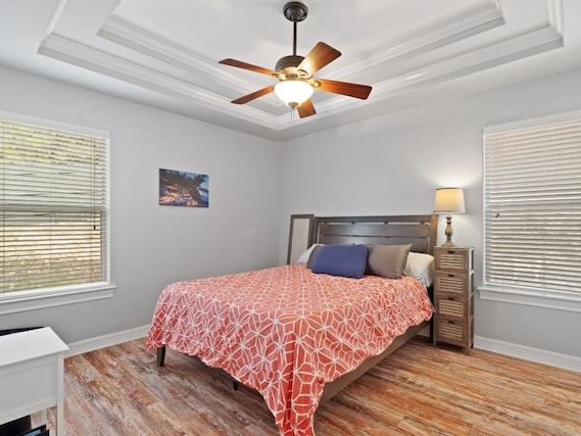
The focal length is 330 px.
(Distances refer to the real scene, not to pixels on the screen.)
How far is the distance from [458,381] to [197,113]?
3.79 m

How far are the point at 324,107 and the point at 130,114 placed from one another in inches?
85.8

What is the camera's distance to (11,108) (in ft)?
9.43

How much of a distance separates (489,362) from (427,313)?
2.10ft

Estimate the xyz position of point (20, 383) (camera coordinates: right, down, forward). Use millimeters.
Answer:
(-1136, 698, 1415)

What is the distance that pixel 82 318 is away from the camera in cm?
325

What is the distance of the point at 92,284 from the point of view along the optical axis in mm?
3368

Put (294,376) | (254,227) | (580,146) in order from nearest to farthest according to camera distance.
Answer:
(294,376) < (580,146) < (254,227)

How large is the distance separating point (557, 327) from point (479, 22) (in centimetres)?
265

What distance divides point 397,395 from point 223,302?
144 centimetres

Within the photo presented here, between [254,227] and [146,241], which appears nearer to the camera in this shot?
[146,241]

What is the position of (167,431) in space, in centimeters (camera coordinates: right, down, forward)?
(-74, 129, 200)

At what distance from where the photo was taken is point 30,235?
298 centimetres

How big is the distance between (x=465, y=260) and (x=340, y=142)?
2.22 m

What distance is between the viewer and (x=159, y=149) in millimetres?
3825

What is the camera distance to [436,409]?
217cm

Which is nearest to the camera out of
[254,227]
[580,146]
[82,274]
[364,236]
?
[580,146]

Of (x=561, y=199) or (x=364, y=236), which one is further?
(x=364, y=236)

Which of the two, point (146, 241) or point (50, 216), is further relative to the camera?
point (146, 241)

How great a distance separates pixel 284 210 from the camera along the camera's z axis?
17.2 feet

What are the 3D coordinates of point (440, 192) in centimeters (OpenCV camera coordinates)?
(151, -26, 324)

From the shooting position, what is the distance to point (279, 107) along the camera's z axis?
4213mm

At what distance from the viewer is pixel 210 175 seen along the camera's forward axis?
4327 millimetres
